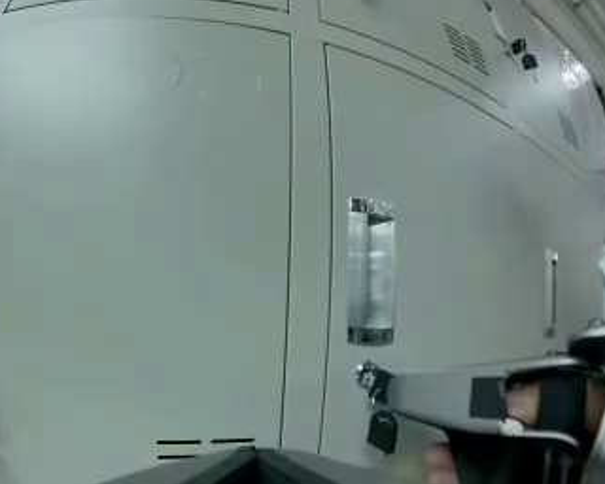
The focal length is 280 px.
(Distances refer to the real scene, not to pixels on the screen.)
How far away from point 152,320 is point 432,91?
0.33 meters

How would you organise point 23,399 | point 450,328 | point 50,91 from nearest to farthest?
point 23,399
point 50,91
point 450,328

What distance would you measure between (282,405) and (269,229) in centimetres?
12.0

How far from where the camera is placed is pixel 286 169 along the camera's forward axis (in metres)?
0.20

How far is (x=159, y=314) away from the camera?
15.4cm

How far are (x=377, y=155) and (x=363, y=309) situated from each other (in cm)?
12.3

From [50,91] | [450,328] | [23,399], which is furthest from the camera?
[450,328]

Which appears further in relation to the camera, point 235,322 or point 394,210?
point 394,210

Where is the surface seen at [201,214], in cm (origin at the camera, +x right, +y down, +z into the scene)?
(-6.3, -1.9, 17.6)

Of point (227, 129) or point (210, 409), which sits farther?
point (227, 129)

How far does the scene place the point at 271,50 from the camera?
22.3 cm

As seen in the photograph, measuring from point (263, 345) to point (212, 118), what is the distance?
0.523 ft

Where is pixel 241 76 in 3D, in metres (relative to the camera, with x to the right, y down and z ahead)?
(-0.042, -0.127, 0.207)

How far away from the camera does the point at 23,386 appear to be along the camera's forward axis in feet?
0.36

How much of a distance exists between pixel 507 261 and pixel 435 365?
5.81 inches

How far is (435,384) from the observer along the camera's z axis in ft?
0.43

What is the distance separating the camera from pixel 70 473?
0.352 ft

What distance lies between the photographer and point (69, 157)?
151 millimetres

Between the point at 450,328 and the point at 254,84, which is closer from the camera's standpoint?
the point at 254,84

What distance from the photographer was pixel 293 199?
0.661 feet

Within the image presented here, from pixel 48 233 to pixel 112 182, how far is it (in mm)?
52

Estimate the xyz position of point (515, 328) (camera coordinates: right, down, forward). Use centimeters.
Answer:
(23.7, 8.2, 27.6)

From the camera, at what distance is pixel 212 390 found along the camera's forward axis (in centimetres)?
15.6
